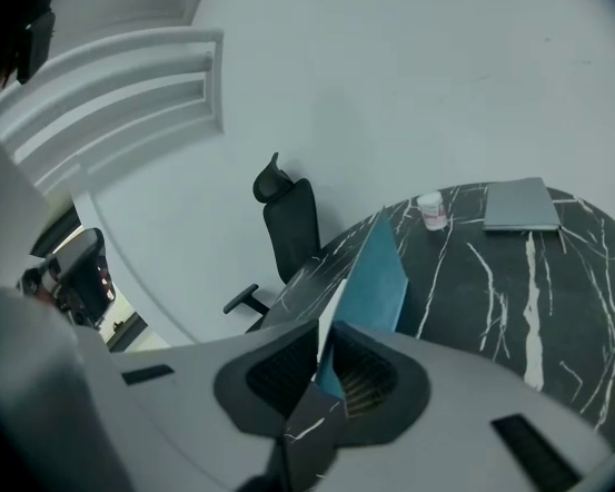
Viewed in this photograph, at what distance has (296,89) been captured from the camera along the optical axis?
21.57 inches

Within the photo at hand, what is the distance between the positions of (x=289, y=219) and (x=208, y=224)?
55.1 centimetres

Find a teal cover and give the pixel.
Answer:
[377,269]

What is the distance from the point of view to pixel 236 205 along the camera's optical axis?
106.3cm

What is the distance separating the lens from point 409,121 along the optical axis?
39.8cm

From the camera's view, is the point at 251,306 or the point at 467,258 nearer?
the point at 467,258

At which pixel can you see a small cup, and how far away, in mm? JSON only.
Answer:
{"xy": [432, 210], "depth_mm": 299}

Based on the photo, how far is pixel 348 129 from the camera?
1.776 feet

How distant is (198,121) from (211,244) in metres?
0.871

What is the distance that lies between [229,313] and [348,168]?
3.479ft

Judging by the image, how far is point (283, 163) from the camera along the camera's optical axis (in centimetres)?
84.9

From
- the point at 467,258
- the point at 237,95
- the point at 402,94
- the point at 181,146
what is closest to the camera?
the point at 467,258

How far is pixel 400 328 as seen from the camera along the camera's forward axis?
20.7cm

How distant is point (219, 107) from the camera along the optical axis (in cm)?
88.1

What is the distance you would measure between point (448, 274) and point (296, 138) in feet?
2.597

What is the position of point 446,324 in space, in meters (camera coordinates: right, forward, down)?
(0.178, 0.165, 0.107)

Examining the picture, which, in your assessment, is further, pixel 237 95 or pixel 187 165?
pixel 187 165

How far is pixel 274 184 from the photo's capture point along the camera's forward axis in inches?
32.31

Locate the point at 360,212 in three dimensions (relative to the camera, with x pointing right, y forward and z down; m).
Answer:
(0.245, 0.733, -0.156)
